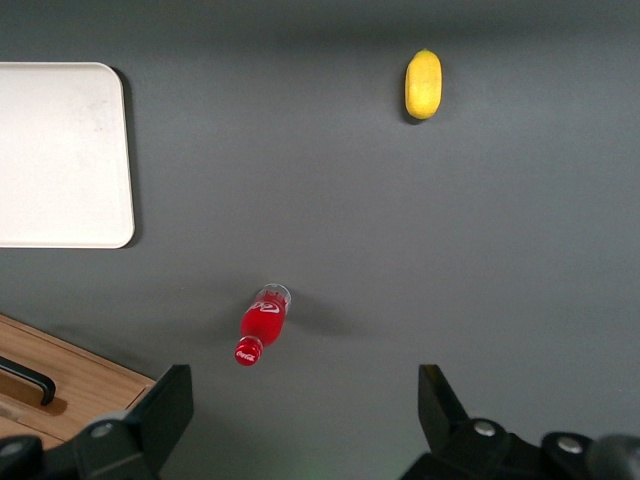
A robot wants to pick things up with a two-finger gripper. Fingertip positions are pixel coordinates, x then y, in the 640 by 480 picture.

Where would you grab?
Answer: [[396, 86], [444, 86]]

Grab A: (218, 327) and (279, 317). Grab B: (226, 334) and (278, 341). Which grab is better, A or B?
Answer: B

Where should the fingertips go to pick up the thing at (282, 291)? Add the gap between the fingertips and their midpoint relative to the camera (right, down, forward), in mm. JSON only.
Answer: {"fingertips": [[236, 328], [274, 345]], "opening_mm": 48, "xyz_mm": [-80, 111, 445]}

